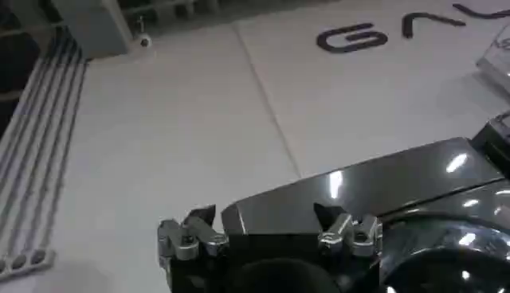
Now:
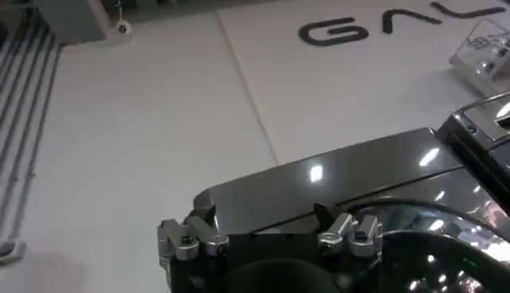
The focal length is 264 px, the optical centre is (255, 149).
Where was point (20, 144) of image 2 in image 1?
[50, 155]
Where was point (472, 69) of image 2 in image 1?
[502, 72]
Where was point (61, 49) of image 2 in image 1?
[88, 64]
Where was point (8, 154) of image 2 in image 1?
[40, 165]
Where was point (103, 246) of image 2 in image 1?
[127, 255]
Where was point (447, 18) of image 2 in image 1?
[471, 20]
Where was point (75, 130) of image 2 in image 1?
[100, 141]
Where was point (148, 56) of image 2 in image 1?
[169, 68]
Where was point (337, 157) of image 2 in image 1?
[365, 169]
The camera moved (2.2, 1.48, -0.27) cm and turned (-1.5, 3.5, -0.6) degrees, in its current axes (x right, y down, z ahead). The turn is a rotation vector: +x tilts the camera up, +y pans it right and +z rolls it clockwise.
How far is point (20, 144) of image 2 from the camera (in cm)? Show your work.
Match in image 1: (50, 155)
Lens distortion: small
With the camera's turn undone = (50, 155) rotated by (1.5, -3.5, 0.6) degrees = (23, 146)
Disparity in x = 23 − 20 = 3 px, too small to triangulate
Estimated depth ≈ 149.0 cm
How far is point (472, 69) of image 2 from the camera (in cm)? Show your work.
Match in image 1: (502, 72)
Lens distortion: small
With the camera's turn undone = (502, 72) rotated by (1.5, -3.5, 0.6) degrees = (476, 71)
Disparity in x = 476 − 472 = 4 px, too small to triangulate
Estimated depth ≈ 168.7 cm
